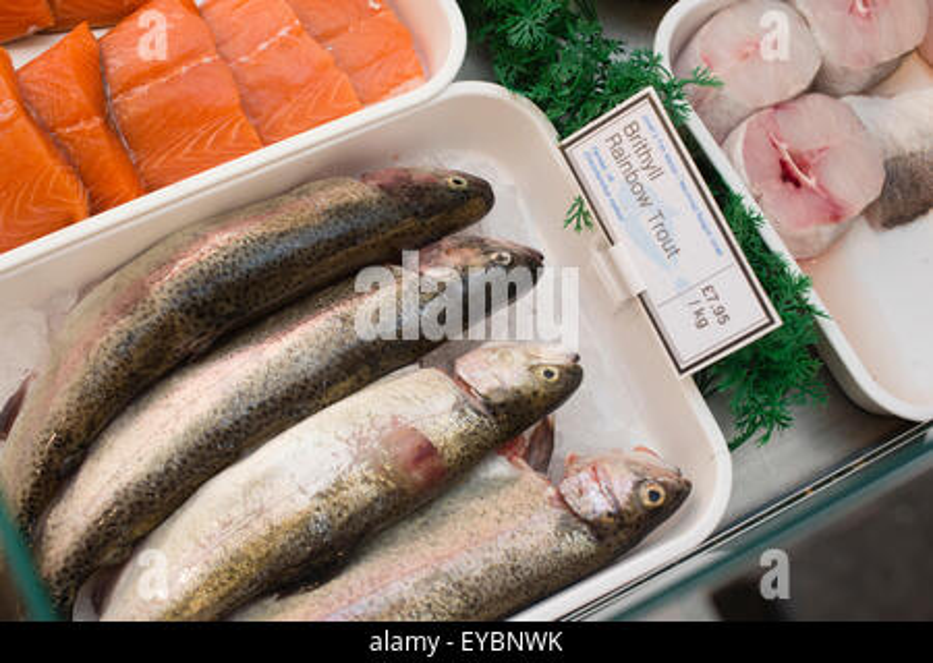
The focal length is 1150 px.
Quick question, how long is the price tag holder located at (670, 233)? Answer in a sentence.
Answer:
It's 5 inches long.
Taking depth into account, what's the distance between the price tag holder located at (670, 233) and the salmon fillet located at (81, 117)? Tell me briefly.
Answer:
roughly 12 inches
